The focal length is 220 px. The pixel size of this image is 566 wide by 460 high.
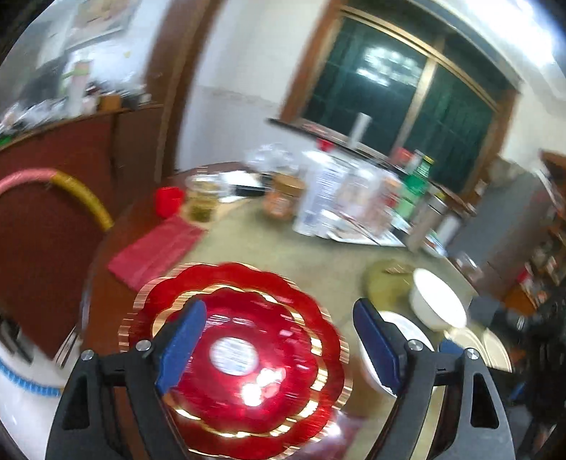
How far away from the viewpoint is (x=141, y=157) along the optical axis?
110.8 cm

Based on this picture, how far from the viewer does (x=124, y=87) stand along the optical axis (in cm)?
73.3

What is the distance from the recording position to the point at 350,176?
50.3 cm

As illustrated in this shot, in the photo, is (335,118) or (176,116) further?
(335,118)

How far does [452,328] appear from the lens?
0.27 meters

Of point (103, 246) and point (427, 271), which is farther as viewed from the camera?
point (427, 271)

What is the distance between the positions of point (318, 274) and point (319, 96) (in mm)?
1599

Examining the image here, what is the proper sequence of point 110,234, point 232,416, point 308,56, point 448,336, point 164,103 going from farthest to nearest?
point 308,56 > point 164,103 > point 110,234 > point 448,336 > point 232,416

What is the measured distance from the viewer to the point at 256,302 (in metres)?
0.23

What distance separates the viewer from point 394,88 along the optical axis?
133.6 centimetres

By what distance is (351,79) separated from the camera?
138.5 cm

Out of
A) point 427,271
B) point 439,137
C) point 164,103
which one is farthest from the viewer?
point 439,137

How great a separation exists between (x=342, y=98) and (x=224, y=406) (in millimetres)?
1869

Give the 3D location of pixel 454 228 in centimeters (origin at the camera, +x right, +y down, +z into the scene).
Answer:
(121.3, -2.5, 121.7)

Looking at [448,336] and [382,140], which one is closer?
[448,336]

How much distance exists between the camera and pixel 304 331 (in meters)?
0.22

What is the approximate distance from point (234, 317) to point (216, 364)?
57 mm

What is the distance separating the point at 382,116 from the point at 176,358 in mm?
1906

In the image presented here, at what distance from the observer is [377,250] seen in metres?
0.55

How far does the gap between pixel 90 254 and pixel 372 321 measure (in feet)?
3.85

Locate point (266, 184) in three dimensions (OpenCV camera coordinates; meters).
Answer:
(-0.049, -0.134, 0.640)

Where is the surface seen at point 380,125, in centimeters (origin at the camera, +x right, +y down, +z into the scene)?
(78.1, -84.4, 151.3)

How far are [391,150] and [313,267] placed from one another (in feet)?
5.27
